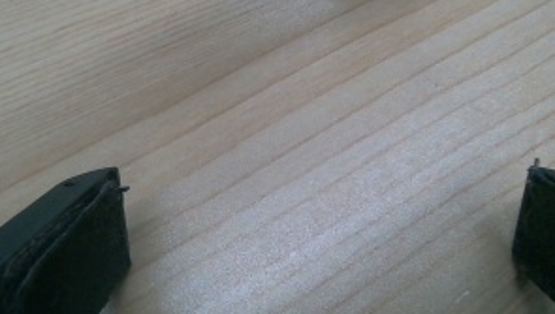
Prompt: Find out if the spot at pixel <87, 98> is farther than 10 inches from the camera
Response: No

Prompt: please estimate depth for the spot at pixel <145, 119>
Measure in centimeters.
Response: The depth is 11.3 centimeters.

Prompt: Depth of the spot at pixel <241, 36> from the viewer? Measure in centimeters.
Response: The camera is 12.5 centimeters from the spot at pixel <241, 36>.

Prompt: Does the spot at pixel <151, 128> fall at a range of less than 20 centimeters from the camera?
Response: Yes

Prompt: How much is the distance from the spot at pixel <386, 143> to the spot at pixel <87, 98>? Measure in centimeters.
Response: It comes to 8.4 centimeters.

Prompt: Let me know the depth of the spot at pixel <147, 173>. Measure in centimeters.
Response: It's 10.5 centimeters away.

